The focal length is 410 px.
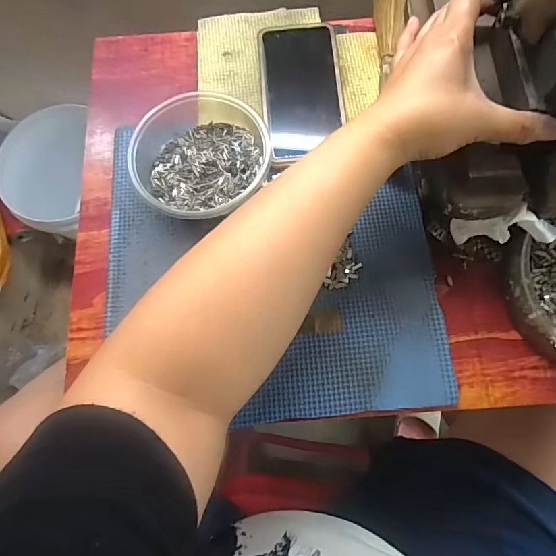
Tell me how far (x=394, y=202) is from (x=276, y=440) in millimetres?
746

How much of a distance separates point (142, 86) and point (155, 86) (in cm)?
1.3

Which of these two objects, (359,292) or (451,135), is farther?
(359,292)

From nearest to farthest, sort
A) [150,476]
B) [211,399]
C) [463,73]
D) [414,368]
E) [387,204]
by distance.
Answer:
[150,476] → [211,399] → [463,73] → [414,368] → [387,204]

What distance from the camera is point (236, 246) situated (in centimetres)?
23.7

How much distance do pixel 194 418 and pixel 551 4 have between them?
308 millimetres

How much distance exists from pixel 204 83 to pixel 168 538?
1.257ft

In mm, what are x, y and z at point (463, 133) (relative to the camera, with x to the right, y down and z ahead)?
(122, -94, 262)

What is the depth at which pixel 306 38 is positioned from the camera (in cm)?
40.3

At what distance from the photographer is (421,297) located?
0.334 metres

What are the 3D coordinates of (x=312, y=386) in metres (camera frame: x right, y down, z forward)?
(0.027, 0.085, 0.323)

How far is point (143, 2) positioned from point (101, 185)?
420 mm

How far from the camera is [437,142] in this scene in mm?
263

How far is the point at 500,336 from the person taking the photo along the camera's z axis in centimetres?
32.9

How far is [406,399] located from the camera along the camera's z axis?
1.027ft

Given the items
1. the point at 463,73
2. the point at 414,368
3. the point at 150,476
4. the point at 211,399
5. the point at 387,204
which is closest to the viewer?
the point at 150,476

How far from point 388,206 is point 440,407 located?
170 millimetres

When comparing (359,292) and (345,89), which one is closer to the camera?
(359,292)

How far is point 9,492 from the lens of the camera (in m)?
0.183

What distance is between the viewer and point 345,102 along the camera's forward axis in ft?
1.257

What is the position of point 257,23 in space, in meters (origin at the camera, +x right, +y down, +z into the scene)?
(-0.021, -0.269, 0.428)

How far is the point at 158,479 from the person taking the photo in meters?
0.176

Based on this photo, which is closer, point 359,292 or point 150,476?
point 150,476
